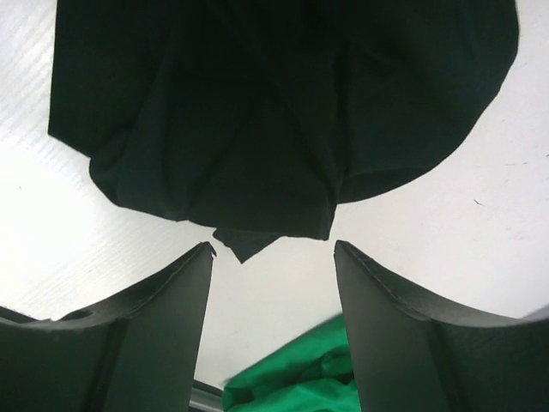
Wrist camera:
How far is it from the surface at [129, 69] over to the bright green t-shirt near [292, 385] (inches)? Tell me briefly. -> Best guess: 14.0 in.
How far is it from the surface at [268, 293] over to the crumpled black t-shirt near [274, 112] (inches)? Tell me briefly. -> Best guess: 7.6 in.
How far is it from the surface at [305, 375] over to the surface at [84, 66] (inches)? Tell me briefly. -> Best guess: 14.6 in.
How far is it from the surface at [322, 118] over to the surface at [208, 130] (inches)? Tell me briefly. -> Best guess: 2.2 in.
How do the surface at [268, 293] and the crumpled black t-shirt near [274, 112] compare, which is closer to the camera? Answer in a sentence. -> The closer one is the crumpled black t-shirt near [274, 112].
Along the viewing direction, how far away is the bright green t-shirt near [292, 385] (inches)? Tell me briefly. -> Roughly 14.9 in.
Is the surface at [129, 69] in front of the surface at [94, 251], as seen from the camera? -> yes
